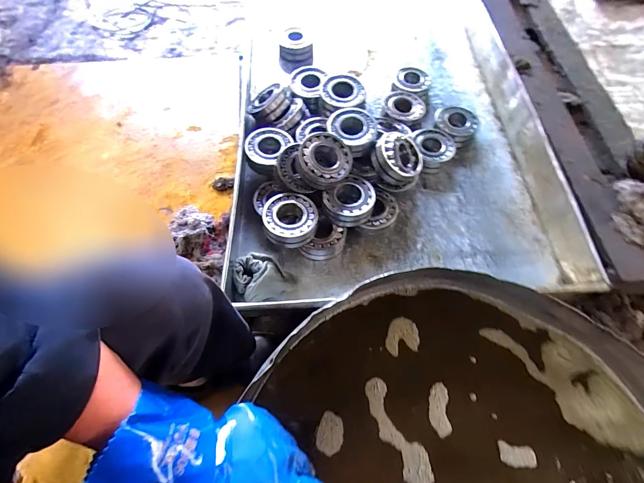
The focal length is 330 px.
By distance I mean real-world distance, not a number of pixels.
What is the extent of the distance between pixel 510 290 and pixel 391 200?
13.83 inches

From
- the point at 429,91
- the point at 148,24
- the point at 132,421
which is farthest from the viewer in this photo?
the point at 148,24

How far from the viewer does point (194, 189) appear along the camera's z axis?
94.9 centimetres

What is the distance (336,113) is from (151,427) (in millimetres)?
676

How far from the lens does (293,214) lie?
0.721 meters

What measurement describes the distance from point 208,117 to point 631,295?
160.4 centimetres

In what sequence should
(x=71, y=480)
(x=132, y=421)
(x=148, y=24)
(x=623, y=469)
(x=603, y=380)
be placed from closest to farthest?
(x=132, y=421) < (x=623, y=469) < (x=603, y=380) < (x=71, y=480) < (x=148, y=24)

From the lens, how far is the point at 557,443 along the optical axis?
1.402 feet

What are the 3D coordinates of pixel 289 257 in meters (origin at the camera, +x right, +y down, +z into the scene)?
(-0.071, 0.033, 0.729)

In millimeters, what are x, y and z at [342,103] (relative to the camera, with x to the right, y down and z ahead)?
(47, -320, 767)

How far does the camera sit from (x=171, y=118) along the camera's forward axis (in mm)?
1544

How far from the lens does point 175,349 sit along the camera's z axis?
351 mm

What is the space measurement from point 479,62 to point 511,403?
891mm

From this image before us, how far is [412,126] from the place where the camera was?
2.776 feet

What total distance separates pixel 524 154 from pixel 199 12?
1.379m

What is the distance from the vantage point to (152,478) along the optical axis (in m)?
0.272

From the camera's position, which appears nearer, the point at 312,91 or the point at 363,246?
the point at 363,246

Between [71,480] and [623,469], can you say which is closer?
[623,469]

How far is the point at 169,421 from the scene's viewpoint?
304 millimetres

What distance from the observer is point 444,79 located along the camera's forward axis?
93.5 cm

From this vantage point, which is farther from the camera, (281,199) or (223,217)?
(223,217)

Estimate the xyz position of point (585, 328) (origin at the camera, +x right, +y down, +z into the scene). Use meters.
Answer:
(0.348, 0.114, 0.439)

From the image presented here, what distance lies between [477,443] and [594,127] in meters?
0.880
